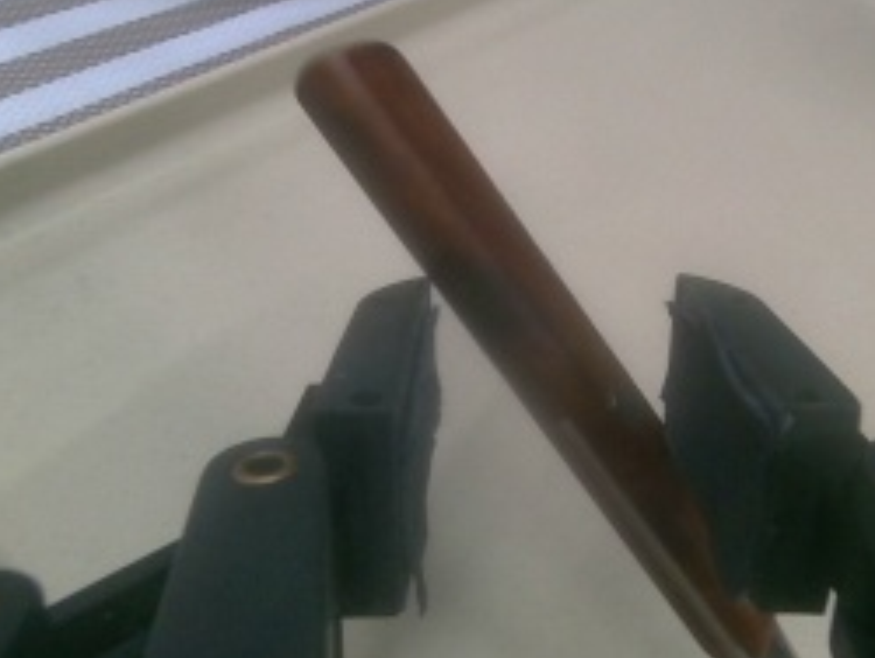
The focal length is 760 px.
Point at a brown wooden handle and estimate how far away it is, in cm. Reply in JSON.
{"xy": [369, 103], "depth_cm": 8.3}
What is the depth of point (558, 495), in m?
0.148
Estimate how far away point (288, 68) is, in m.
0.191
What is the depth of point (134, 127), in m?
0.166
